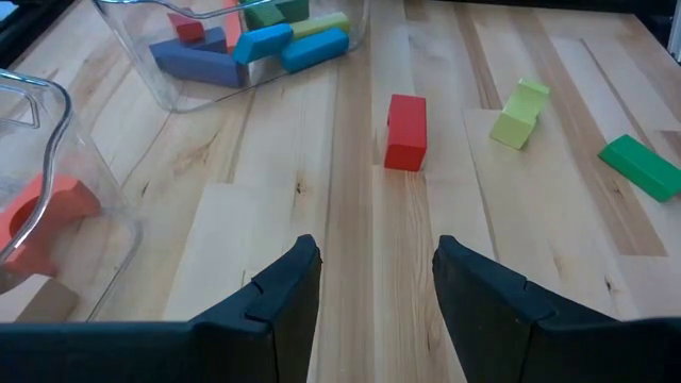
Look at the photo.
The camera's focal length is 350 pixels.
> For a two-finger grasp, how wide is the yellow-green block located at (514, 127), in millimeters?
29 mm.
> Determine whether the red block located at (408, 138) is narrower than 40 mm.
Yes.
